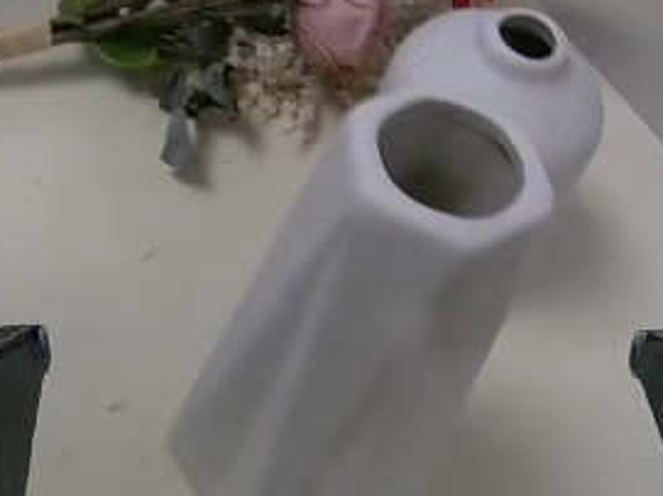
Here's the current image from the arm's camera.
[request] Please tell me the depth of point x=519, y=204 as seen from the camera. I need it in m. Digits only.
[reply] 0.189
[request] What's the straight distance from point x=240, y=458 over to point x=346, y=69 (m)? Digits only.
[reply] 0.175
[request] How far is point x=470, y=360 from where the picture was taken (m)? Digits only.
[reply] 0.214
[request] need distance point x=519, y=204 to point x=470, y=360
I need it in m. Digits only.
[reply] 0.042
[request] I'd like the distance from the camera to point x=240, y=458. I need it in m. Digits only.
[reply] 0.250
